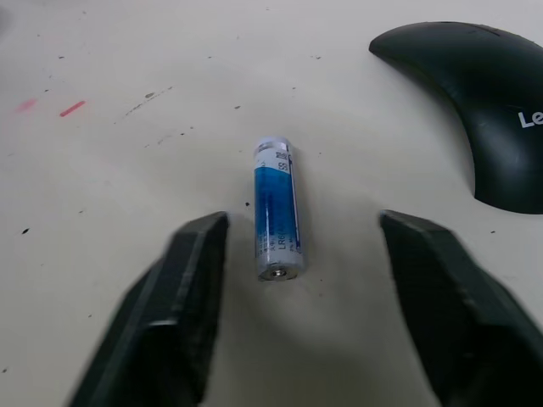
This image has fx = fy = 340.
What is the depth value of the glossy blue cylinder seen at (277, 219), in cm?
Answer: Measured from the camera, the glossy blue cylinder seen at (277, 219) is 9.9 cm away.
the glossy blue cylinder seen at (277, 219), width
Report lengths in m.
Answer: The estimated width of the glossy blue cylinder seen at (277, 219) is 0.013 m.
